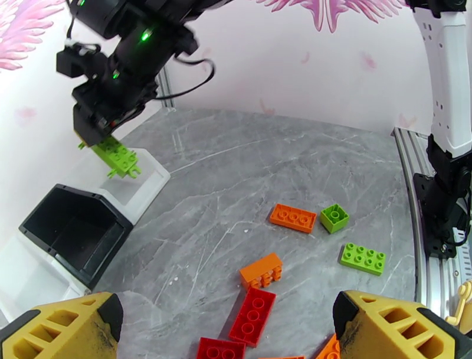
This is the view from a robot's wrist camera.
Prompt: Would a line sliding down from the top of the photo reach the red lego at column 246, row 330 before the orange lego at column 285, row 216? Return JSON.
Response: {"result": "no"}

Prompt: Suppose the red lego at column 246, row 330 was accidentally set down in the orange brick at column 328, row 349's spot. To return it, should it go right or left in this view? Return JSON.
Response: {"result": "left"}

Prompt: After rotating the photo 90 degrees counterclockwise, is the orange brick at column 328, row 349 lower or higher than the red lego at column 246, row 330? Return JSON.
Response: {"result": "higher"}

